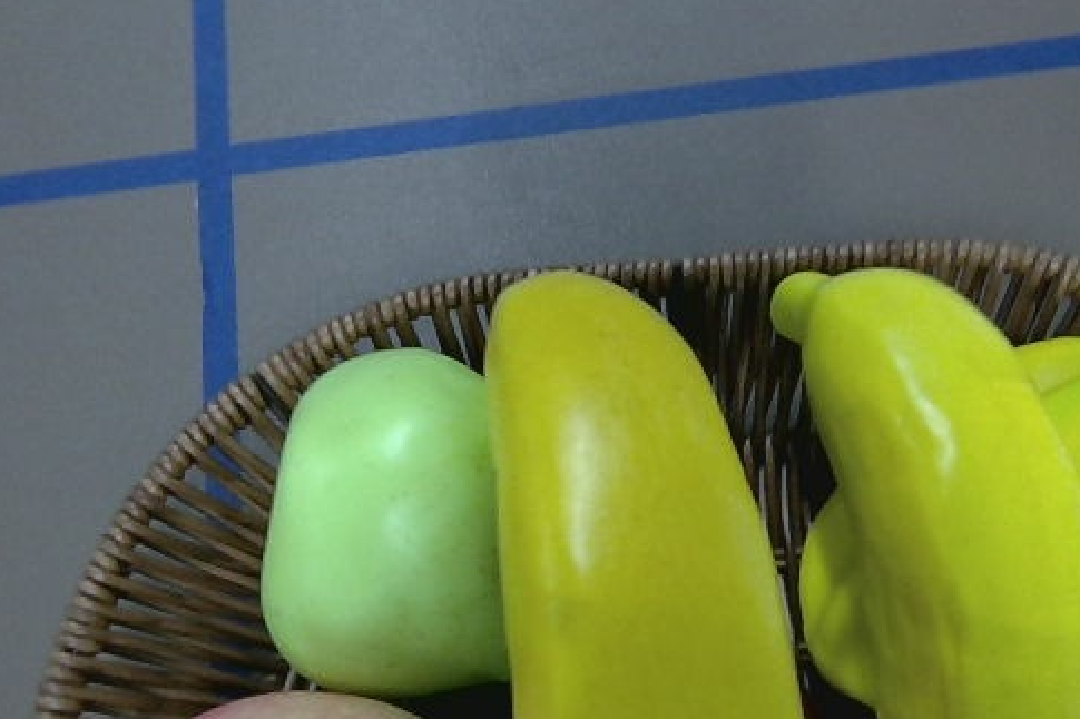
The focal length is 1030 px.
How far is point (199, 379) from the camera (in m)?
0.294
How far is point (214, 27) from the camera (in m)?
0.320
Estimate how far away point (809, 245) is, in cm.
29.8
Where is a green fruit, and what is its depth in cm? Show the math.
Pixel: (379, 555)
Edges: (364, 353), (388, 695)
Apparent size = √((388 − 364)² + (695 − 353)²) = 343 px
Actual size ≈ 7.1 cm
Distance = focal length × actual size ÷ apparent size = 1030 × 7.1 ÷ 343 = 21.3 cm
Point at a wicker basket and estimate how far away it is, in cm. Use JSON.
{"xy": [161, 639], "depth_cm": 23.9}
